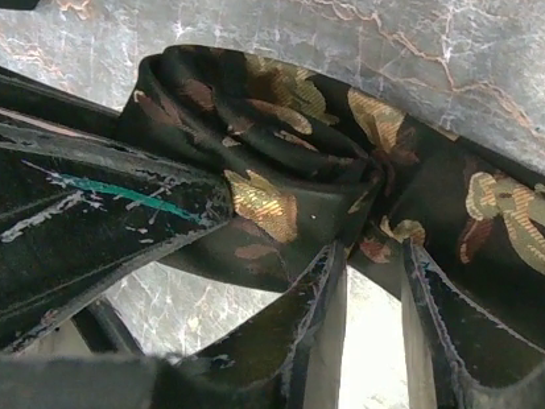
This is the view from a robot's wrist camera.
The camera is separated from the spot at (384, 286) by 16 cm.
The camera is separated from the spot at (498, 243) by 13 cm.
Comparing how far the spot at (287, 93) and the spot at (85, 61) are from the camera, the farther is the spot at (85, 61).
Along the camera's viewing axis, the spot at (524, 79) is 13 cm out.
As far as I can tell, the spot at (0, 242) is 12 cm from the camera.
